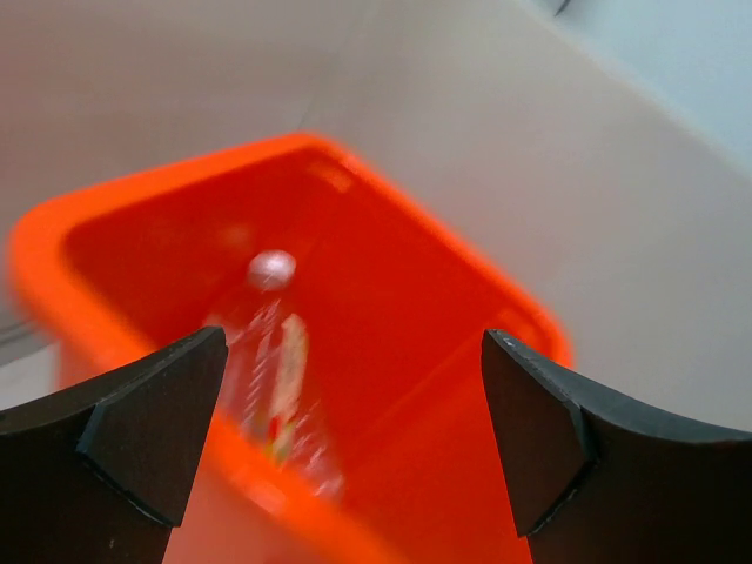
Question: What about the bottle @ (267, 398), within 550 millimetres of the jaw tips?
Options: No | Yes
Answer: Yes

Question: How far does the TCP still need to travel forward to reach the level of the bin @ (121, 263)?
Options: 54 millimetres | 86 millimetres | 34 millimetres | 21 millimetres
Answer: 86 millimetres

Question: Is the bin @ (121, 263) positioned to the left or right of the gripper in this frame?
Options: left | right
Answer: left

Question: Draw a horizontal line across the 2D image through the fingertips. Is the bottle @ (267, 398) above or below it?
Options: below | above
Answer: below

